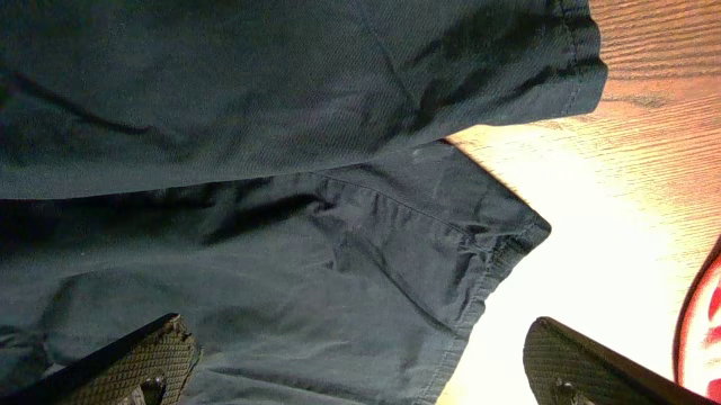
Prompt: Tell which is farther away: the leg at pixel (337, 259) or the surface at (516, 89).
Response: leg at pixel (337, 259)

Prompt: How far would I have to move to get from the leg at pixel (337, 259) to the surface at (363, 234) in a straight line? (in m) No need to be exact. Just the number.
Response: 0.02

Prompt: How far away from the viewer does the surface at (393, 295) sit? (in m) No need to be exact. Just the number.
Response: 0.23

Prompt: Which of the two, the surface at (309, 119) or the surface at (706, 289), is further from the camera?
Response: surface at (706, 289)

